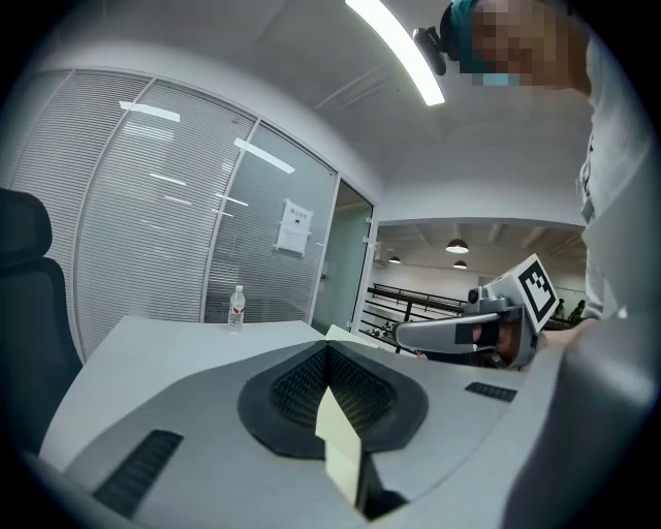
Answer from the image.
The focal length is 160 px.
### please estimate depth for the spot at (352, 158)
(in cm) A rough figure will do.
About 190 centimeters from the camera.

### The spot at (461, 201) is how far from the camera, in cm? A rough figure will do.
About 165 centimeters from the camera.

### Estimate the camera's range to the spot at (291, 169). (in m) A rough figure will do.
Depth: 1.34 meters.

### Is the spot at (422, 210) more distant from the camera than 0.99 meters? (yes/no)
Yes.

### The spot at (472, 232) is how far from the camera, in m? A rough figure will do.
3.30 meters from the camera.

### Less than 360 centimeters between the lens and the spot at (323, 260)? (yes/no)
Yes.

